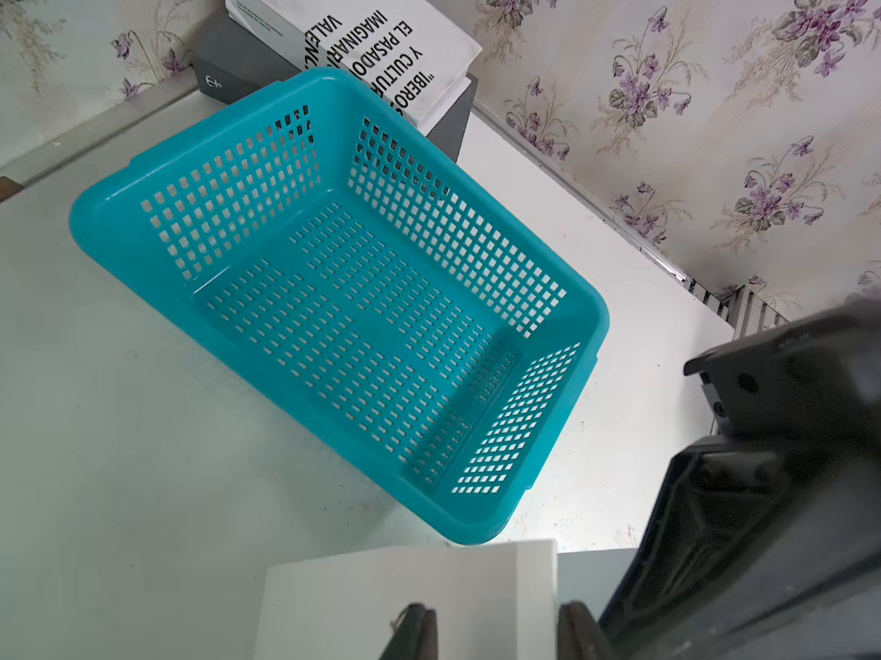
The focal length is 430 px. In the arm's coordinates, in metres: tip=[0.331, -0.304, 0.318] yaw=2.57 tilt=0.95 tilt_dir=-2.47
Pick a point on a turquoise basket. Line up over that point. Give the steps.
Turquoise basket: at (293, 228)
Spot straight below the gripper: (501, 622)
Offset right in the image ≈ -0.095 m
Offset up in the image ≈ 0.317 m
Image right, in the arm's axes = (cos(yaw), sin(yaw)) = (cos(2.57), sin(2.57)) = (-0.841, 0.541)
Image up, in the arm's axes = (-sin(yaw), cos(yaw)) = (-0.541, -0.841)
Move = offset right · image right + offset up · image up = -0.095 · (-0.841, 0.541) + 0.317 · (-0.541, -0.841) = (-0.092, -0.318) m
New position = tip + move = (0.331, -0.304) + (-0.092, -0.318) = (0.239, -0.622) m
Distance to move = √((-0.092)² + (-0.318)²) = 0.331 m
Lined up already (within 0.02 m)? 0.331 ≥ 0.02, so no
